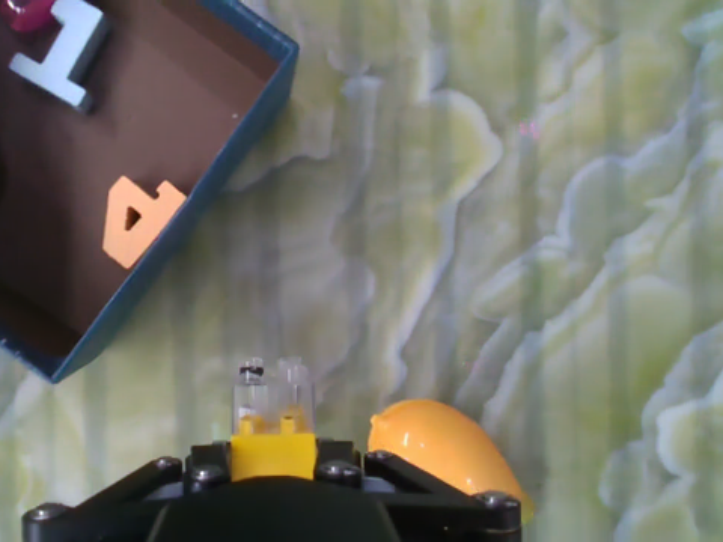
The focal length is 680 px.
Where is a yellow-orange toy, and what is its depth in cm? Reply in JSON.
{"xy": [422, 429], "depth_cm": 27.8}
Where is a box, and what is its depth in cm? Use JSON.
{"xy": [187, 82], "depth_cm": 30.3}
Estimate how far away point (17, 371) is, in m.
0.303
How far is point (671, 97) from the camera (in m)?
0.314
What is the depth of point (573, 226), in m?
0.312
